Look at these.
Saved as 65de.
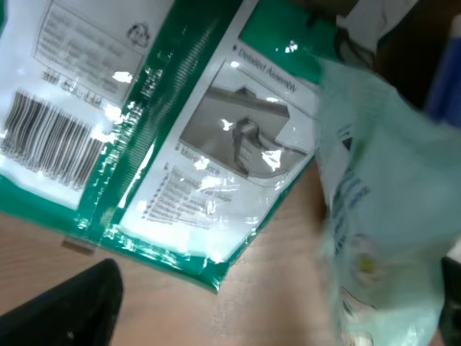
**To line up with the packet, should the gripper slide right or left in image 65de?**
Left.

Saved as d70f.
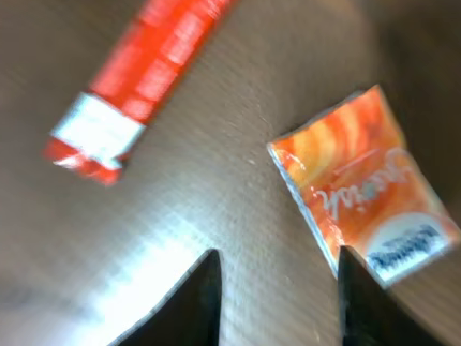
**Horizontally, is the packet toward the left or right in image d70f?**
Right.

